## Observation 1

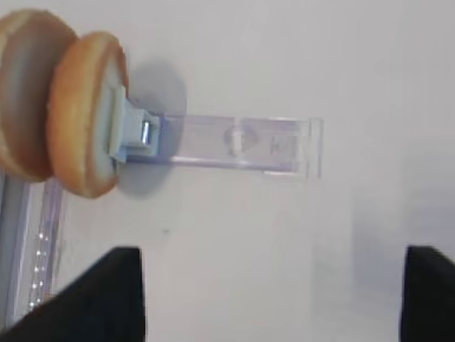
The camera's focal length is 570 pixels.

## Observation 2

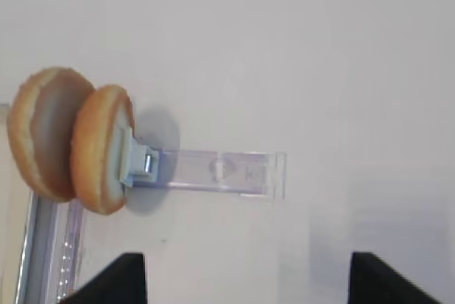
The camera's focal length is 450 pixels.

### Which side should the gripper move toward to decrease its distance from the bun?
Left.

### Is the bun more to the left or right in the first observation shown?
Left.

